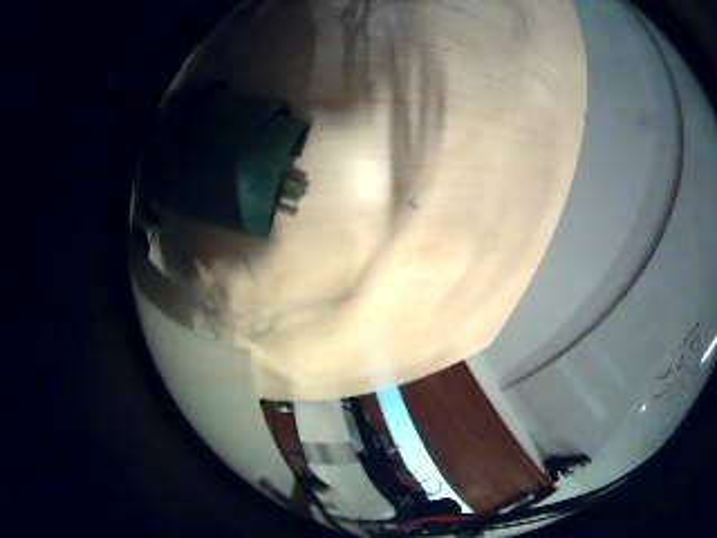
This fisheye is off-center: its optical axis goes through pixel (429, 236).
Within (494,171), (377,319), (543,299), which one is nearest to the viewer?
(494,171)

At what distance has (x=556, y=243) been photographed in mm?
579

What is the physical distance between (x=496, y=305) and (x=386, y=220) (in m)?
0.17

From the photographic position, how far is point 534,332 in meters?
0.72

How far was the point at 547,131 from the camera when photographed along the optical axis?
0.09 metres

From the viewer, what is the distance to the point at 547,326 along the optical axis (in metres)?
0.66

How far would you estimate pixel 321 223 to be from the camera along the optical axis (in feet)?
0.20

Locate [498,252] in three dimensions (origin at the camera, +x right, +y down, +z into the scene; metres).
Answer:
(0.052, 0.012, 0.124)

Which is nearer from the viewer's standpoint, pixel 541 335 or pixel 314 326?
pixel 314 326

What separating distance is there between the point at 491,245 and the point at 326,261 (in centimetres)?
10.3

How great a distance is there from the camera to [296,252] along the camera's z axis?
61 mm

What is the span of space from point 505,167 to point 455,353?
0.835 ft

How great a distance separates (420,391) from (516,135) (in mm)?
1986

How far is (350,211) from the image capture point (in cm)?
6.4

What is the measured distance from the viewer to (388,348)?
0.435 feet

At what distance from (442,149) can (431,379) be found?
187.7cm

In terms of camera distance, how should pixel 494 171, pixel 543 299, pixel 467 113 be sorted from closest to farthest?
pixel 467 113
pixel 494 171
pixel 543 299

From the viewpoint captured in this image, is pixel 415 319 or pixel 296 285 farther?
pixel 415 319

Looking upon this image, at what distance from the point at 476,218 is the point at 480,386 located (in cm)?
154.4

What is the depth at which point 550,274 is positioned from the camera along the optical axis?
62.7 centimetres

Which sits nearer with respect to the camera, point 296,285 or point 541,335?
point 296,285

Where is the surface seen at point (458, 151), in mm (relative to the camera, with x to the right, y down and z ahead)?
(12, -38, 70)

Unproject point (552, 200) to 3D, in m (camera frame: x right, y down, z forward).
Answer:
(0.105, -0.032, 0.125)
